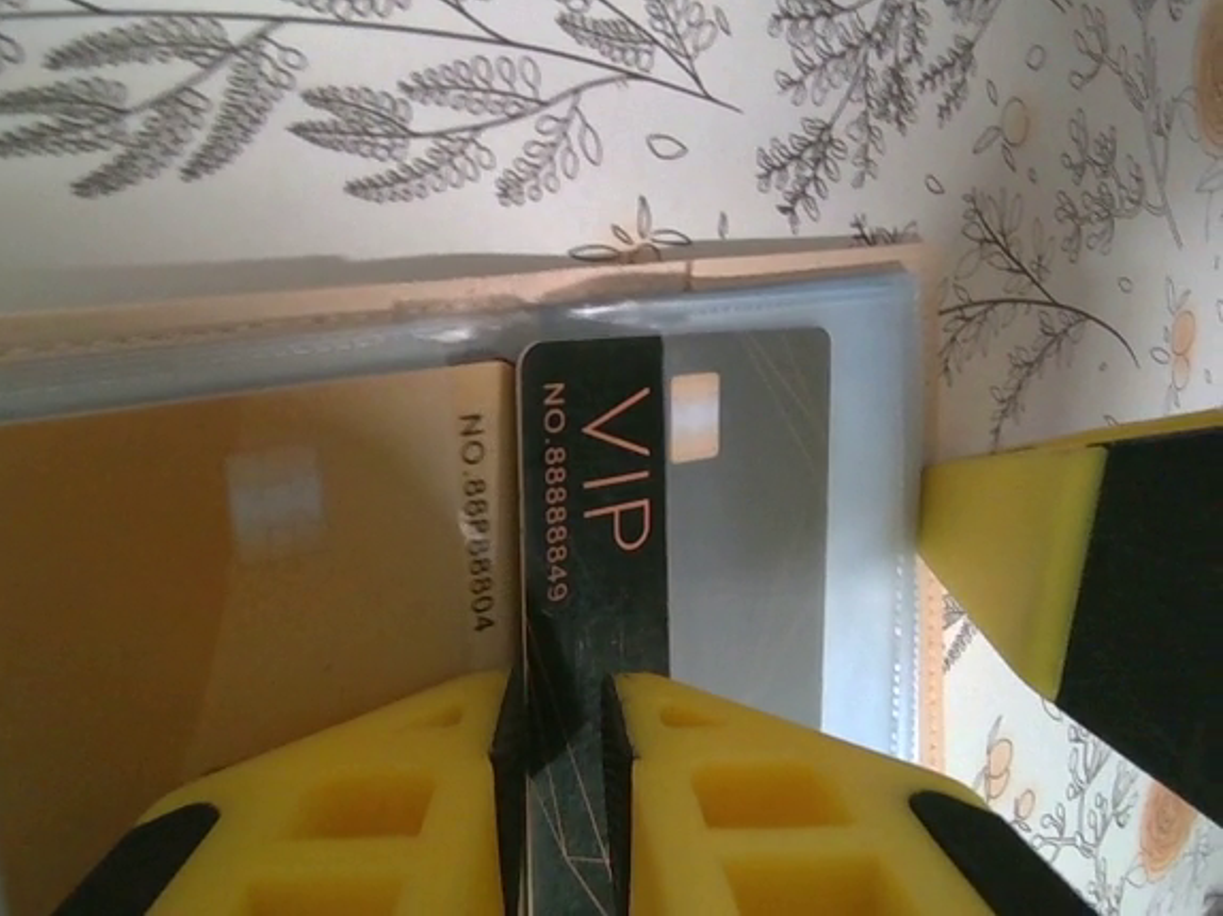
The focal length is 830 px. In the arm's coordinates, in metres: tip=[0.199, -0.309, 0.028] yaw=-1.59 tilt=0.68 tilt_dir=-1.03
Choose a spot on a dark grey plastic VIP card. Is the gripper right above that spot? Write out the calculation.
Dark grey plastic VIP card: pixel (595, 491)
Where the gripper would land: (551, 701)
Error right in the picture ≈ 0.008 m
Error up in the picture ≈ 0.024 m
Picture right, in the arm's axes = (cos(yaw), sin(yaw)) = (cos(-1.59), sin(-1.59)) = (-0.019, -1.000)
Picture up, in the arm's axes = (-sin(yaw), cos(yaw)) = (1.000, -0.019)
Move = error right × picture right + error up × picture up = 0.008 × (-0.019, -1.000) + 0.024 × (1.000, -0.019) = (0.024, -0.008) m
Target = tip + move = (0.199, -0.309) + (0.024, -0.008) = (0.223, -0.317) m
Length of the move = √(0.024² + (-0.008)²) = 0.025 m
Lined up (within 0.02 m)? 0.025 ≥ 0.02, so no
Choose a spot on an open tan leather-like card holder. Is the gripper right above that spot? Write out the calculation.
Open tan leather-like card holder: pixel (393, 295)
Where the gripper would land: (551, 701)
Error right in the picture ≈ -0.013 m
Error up in the picture ≈ 0.047 m
Picture right, in the arm's axes = (cos(yaw), sin(yaw)) = (cos(-1.59), sin(-1.59)) = (-0.019, -1.000)
Picture up, in the arm's axes = (-sin(yaw), cos(yaw)) = (1.000, -0.019)
Move = error right × picture right + error up × picture up = -0.013 × (-0.019, -1.000) + 0.047 × (1.000, -0.019) = (0.047, 0.012) m
Target = tip + move = (0.199, -0.309) + (0.047, 0.012) = (0.246, -0.297) m
Length of the move = √(0.047² + 0.012²) = 0.049 m
Lined up (within 0.02 m)? 0.049 ≥ 0.02, so no
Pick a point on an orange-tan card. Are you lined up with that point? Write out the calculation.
Orange-tan card: pixel (180, 618)
Where the gripper would land: (551, 701)
Error right in the picture ≈ -0.037 m
Error up in the picture ≈ 0.016 m
Picture right, in the arm's axes = (cos(yaw), sin(yaw)) = (cos(-1.59), sin(-1.59)) = (-0.019, -1.000)
Picture up, in the arm's axes = (-sin(yaw), cos(yaw)) = (1.000, -0.019)
Move = error right × picture right + error up × picture up = -0.037 × (-0.019, -1.000) + 0.016 × (1.000, -0.019) = (0.017, 0.037) m
Target = tip + move = (0.199, -0.309) + (0.017, 0.037) = (0.216, -0.272) m
Length of the move = √(0.017² + 0.037²) = 0.041 m
Lined up (within 0.02 m)? 0.041 ≥ 0.02, so no
